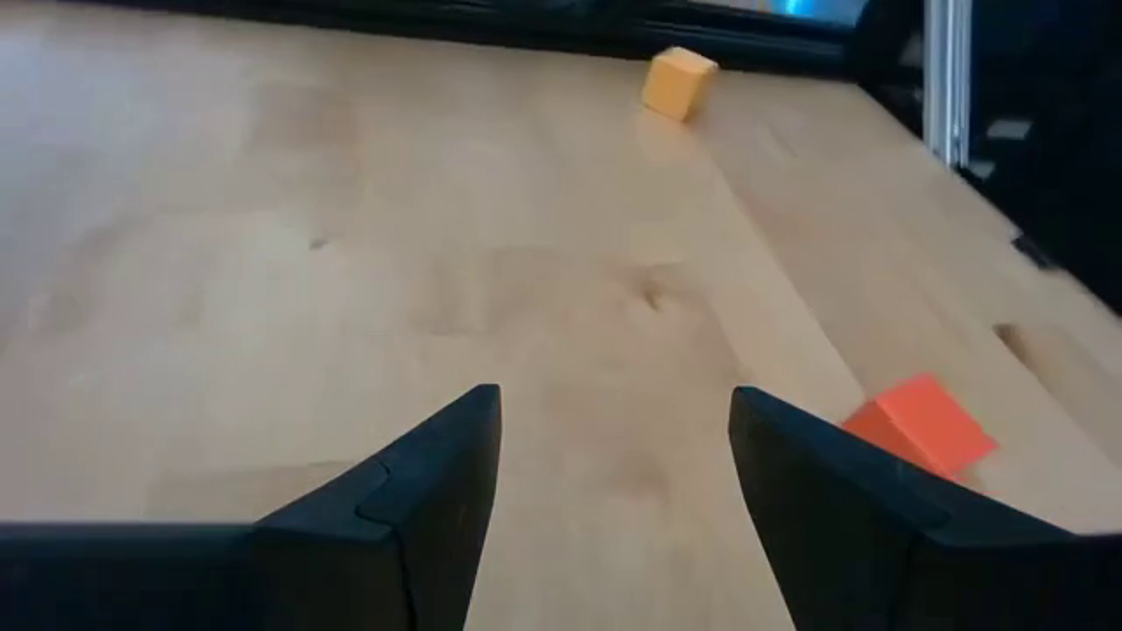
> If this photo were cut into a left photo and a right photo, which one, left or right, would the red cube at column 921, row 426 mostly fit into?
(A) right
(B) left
(A) right
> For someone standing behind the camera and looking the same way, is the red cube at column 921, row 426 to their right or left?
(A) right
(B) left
(A) right
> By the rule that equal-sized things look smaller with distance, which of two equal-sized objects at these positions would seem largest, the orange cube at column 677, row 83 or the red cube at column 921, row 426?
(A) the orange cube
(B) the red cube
(B) the red cube
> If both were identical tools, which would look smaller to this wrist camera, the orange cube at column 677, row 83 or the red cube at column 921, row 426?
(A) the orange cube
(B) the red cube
(A) the orange cube
